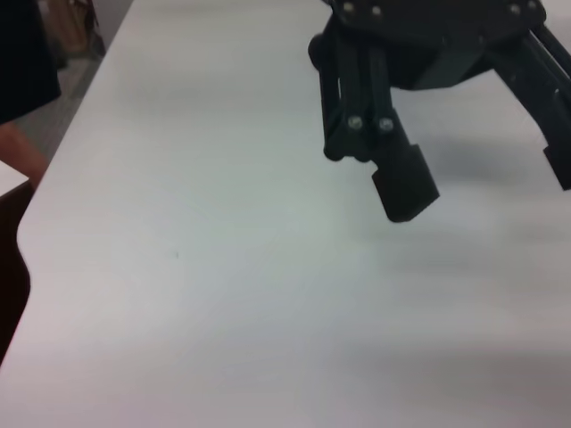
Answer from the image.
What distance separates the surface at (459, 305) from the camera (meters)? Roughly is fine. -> The depth is 0.25 meters.
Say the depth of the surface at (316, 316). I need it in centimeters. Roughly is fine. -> It's roughly 25 centimeters from the lens.
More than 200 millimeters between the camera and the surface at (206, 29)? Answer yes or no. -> Yes
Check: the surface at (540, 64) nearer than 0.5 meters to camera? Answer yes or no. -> Yes
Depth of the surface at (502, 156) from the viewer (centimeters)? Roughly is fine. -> I'd estimate 33 centimeters.
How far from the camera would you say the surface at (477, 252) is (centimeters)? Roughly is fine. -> I'd estimate 28 centimeters.
